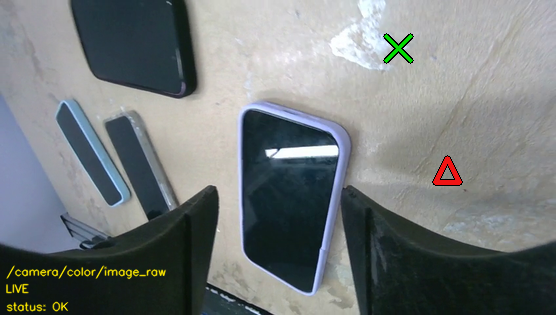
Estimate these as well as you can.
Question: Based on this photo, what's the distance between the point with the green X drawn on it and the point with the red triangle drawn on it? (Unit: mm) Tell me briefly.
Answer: About 64 millimetres.

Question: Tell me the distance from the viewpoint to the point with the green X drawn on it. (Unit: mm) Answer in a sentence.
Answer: That's 129 millimetres.

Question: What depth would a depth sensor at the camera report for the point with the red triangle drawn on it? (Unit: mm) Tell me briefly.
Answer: Around 139 millimetres.

